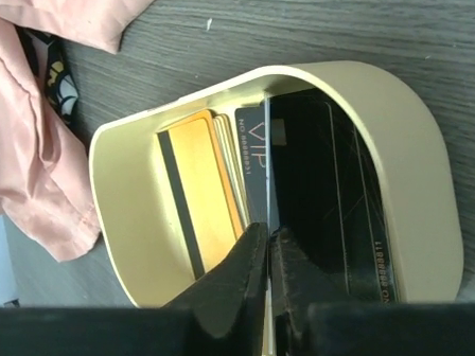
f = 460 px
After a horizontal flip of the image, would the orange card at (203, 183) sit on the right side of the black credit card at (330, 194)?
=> yes
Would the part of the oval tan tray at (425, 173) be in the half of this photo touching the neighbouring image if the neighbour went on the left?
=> no
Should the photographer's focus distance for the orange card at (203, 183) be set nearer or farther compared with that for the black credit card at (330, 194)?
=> farther
